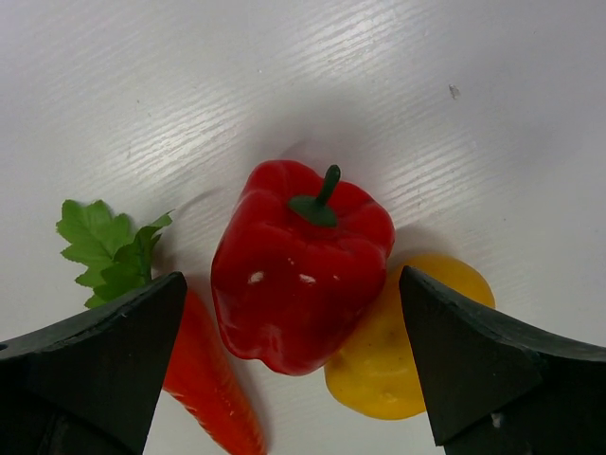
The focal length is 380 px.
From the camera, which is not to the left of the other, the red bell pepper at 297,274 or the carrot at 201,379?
the red bell pepper
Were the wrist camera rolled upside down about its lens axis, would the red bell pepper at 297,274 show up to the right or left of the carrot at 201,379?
left
